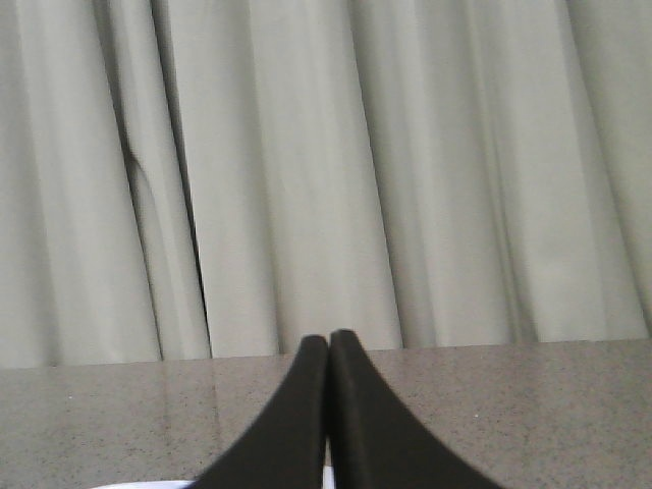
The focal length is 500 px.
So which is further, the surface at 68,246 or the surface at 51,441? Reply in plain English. Of the surface at 68,246 and the surface at 51,441, the camera is farther from the surface at 68,246.
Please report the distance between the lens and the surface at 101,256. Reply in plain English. The depth of the surface at 101,256 is 717 mm.
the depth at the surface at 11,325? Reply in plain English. The surface at 11,325 is at a depth of 750 mm.
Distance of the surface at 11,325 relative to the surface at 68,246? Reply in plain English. The straight-line distance between the surface at 68,246 and the surface at 11,325 is 146 mm.
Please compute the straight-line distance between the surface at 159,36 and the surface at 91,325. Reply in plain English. Taking depth into account, the surface at 159,36 and the surface at 91,325 are 429 mm apart.
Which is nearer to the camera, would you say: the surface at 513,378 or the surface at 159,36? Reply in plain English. Checking the surface at 513,378 against the surface at 159,36, the one with less depth is the surface at 513,378.
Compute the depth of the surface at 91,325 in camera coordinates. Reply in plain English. The z-distance from the camera to the surface at 91,325 is 742 mm.
